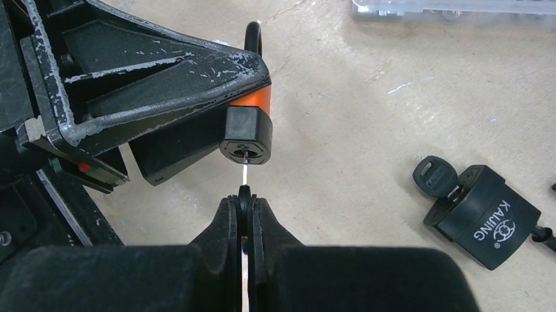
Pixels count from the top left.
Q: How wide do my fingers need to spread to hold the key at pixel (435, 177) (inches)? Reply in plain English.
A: Edge to edge, the key at pixel (435, 177) spans 1.1 in.
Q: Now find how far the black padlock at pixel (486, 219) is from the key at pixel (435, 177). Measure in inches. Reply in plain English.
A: The vector from the key at pixel (435, 177) to the black padlock at pixel (486, 219) has a length of 1.5 in.
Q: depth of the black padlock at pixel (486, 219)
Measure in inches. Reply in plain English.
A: The black padlock at pixel (486, 219) lies at roughly 8.3 in from the camera.
